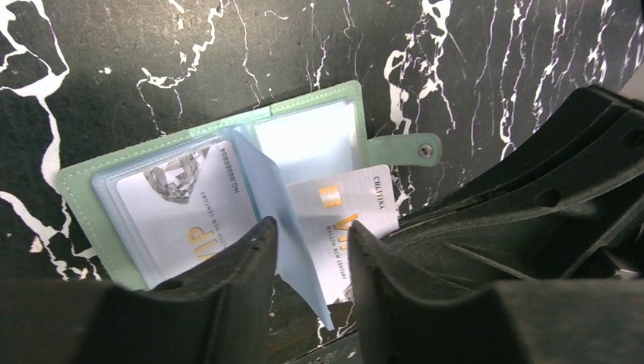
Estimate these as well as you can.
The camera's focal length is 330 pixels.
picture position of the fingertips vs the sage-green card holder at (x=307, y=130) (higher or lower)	lower
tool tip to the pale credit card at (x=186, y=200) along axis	13mm
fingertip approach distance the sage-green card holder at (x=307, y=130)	57mm
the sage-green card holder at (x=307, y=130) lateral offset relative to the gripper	3mm left
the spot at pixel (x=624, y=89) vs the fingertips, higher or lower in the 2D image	higher
